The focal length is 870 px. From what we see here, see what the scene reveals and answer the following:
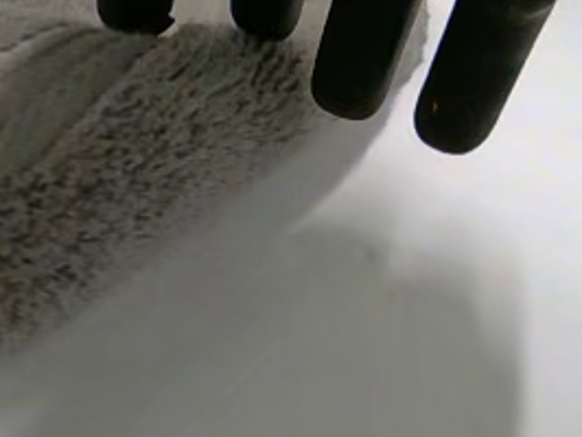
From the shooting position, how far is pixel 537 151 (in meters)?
0.349

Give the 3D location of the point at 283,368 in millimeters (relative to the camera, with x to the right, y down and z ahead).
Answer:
(-3, 41, 240)

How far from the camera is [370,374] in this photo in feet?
0.810

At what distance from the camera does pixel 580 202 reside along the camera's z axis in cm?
33.1

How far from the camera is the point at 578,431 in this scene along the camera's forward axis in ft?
0.821

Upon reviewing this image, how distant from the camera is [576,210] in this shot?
0.327 metres

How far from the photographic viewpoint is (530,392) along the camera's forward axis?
0.257 meters

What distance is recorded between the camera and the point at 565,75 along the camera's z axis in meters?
0.402

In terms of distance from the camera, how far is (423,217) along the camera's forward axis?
30.1 cm

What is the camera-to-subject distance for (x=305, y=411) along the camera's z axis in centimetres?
23.2
